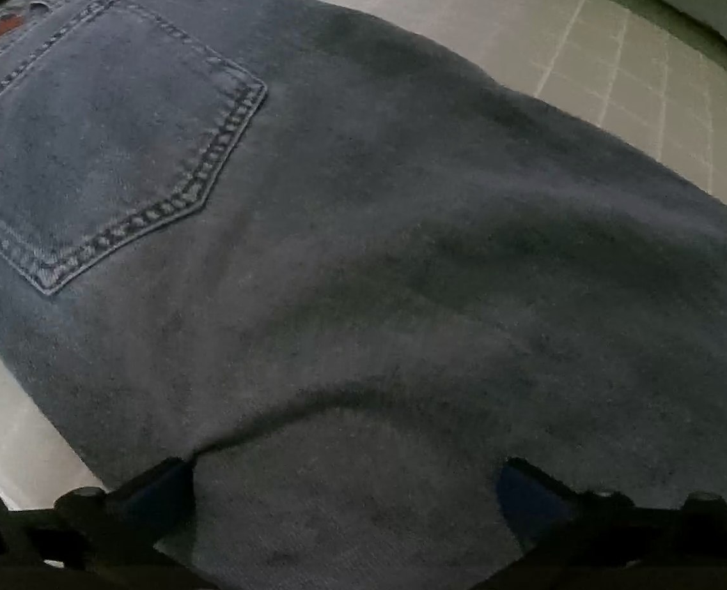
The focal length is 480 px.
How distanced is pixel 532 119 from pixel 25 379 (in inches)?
9.04

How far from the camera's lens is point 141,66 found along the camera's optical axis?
177 mm

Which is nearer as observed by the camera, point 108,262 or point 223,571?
point 223,571

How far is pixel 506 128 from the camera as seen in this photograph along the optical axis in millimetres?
189

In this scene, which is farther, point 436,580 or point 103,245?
point 103,245

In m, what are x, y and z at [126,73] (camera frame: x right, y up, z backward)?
(-0.103, 0.102, -0.175)

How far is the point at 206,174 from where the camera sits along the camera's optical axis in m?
0.17

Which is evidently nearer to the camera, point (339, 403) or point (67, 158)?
point (339, 403)

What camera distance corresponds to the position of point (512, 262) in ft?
0.51

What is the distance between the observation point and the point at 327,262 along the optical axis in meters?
0.15

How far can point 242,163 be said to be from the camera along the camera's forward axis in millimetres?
173

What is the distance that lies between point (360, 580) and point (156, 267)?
11.9 cm

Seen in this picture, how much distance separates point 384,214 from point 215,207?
2.38 inches

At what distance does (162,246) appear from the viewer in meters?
0.15

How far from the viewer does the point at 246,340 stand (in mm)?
142

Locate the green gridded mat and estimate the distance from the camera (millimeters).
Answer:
(621, 72), 251 millimeters

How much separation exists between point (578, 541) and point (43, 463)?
6.50 inches

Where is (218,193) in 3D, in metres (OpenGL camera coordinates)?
(-0.053, 0.038, -0.166)
